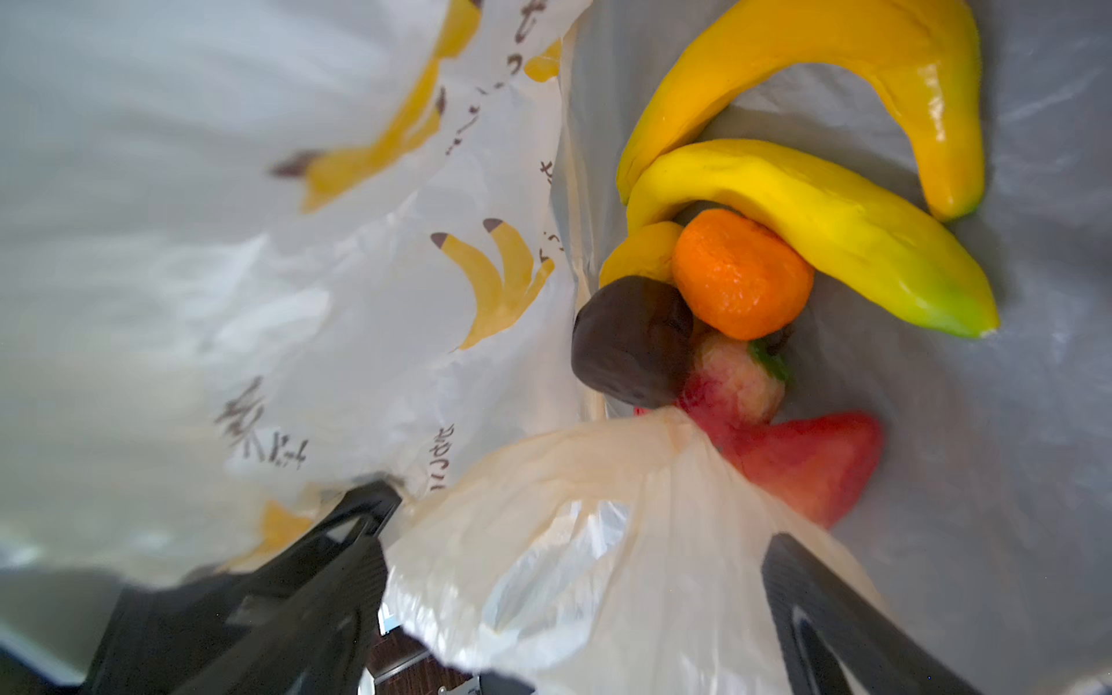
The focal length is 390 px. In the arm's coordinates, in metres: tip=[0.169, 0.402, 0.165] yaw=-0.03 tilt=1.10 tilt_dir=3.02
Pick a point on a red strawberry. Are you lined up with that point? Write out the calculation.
Red strawberry: at (812, 457)
Spot straight below the gripper: (901, 407)
Gap right in the picture ~ -0.010 m
Gap up in the picture ~ -0.016 m
Picture right, in the arm's axes = (cos(yaw), sin(yaw)) = (cos(-0.03), sin(-0.03)) = (1.000, -0.030)
Picture up, in the arm's axes = (-sin(yaw), cos(yaw)) = (0.030, 1.000)
Move = gap right * picture right + gap up * picture up = -0.010 * (1.000, -0.030) + (-0.016) * (0.030, 1.000) = (-0.010, -0.016) m
Goal = tip + move = (0.169, 0.402) + (-0.010, -0.016) = (0.159, 0.386) m
Distance to move = sqrt((-0.010)**2 + (-0.016)**2) = 0.019 m
Lined up (within 0.02 m)? 0.019 < 0.02, so yes
